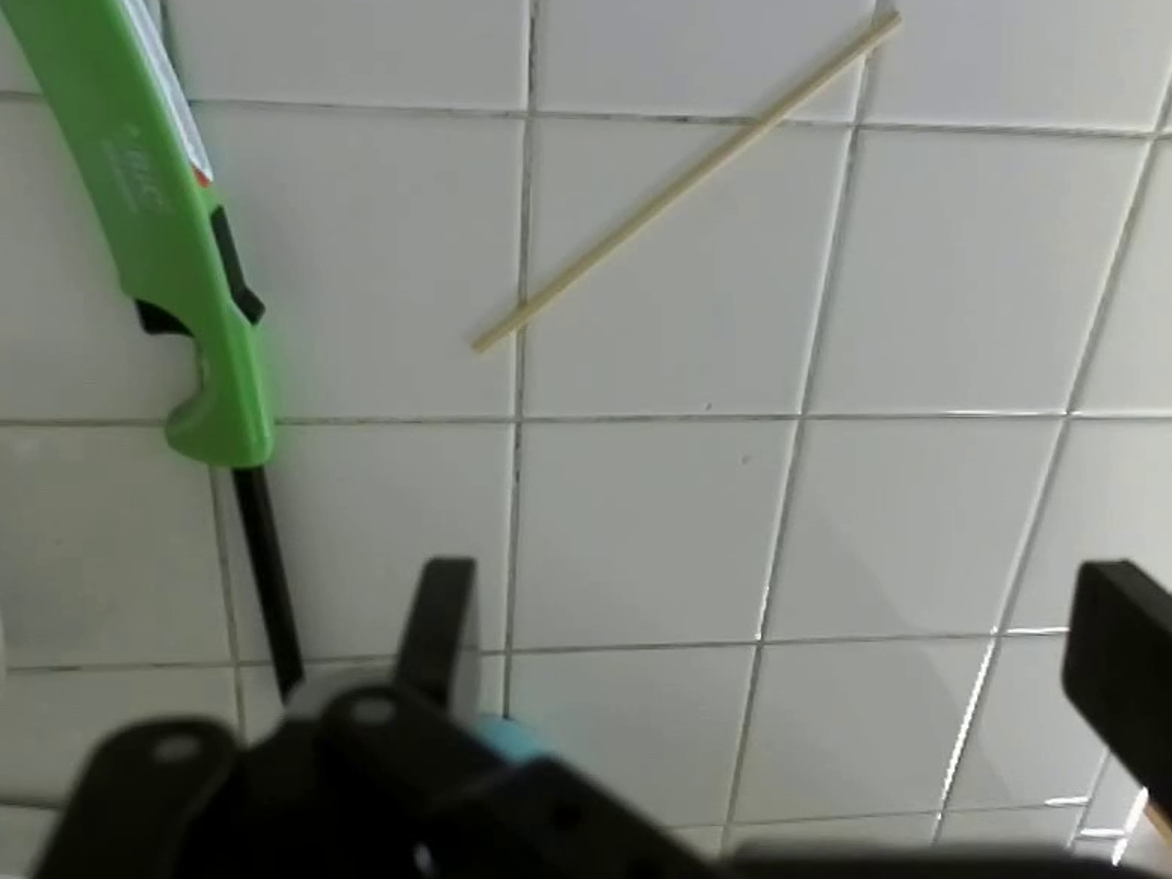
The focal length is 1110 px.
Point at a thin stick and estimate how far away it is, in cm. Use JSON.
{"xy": [885, 24], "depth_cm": 36.4}
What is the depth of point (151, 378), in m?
0.393
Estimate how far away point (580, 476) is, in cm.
43.5
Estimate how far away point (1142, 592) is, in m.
0.144
